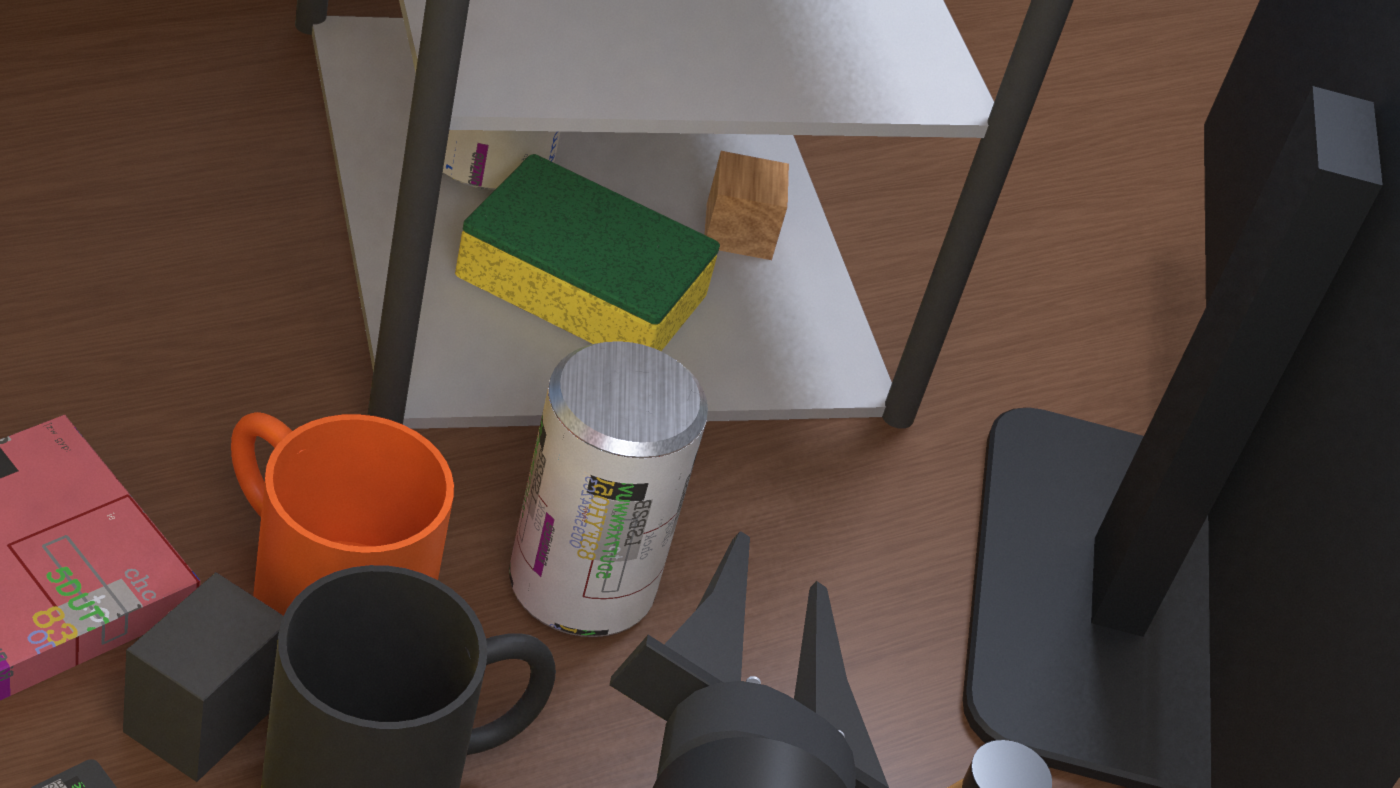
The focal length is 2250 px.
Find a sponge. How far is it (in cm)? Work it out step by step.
Pixel: (585, 257)
Opposite edges: (477, 207), (693, 310)
Size in pixels = √((693 − 477)² + (310 − 207)²) = 239 px
Physical size ≈ 11.8 cm
Depth = focal length × physical size ÷ size in pixels = 2250 × 11.8 ÷ 239 = 111.1 cm
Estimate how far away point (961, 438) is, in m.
1.119
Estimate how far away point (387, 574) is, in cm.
85.6
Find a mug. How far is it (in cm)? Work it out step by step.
Pixel: (341, 499)
Opposite edges: (259, 515), (453, 485)
Size in pixels = √((453 − 259)² + (515 − 485)²) = 196 px
Physical size ≈ 7.9 cm
Depth = focal length × physical size ÷ size in pixels = 2250 × 7.9 ÷ 196 = 90.7 cm
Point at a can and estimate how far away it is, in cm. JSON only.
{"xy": [606, 487], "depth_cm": 91.0}
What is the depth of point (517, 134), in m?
1.141
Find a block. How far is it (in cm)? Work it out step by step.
Pixel: (202, 676)
Opposite edges: (136, 740), (273, 609)
Size in pixels = √((273 − 136)² + (740 − 609)²) = 190 px
Physical size ≈ 7.5 cm
Depth = focal length × physical size ÷ size in pixels = 2250 × 7.5 ÷ 190 = 88.8 cm
